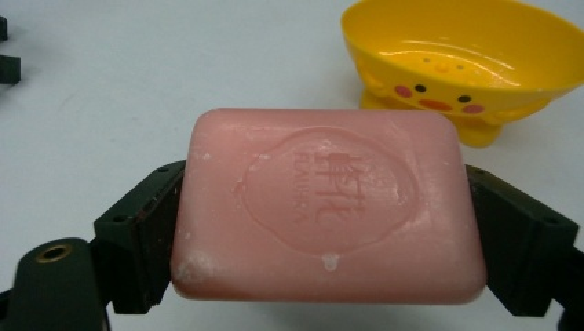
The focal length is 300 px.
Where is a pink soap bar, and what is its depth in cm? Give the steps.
Location: (327, 213)
Opposite edges: (181, 204), (472, 207)
Size in pixels = √((472 - 181)² + (207 - 204)²) = 291 px
Physical size ≈ 7.3 cm
Distance from the camera = focal length × physical size / size in pixels = 300 × 7.3 / 291 = 7.5 cm
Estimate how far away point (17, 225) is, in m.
0.19
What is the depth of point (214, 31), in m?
0.27
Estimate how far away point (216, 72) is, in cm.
24.2
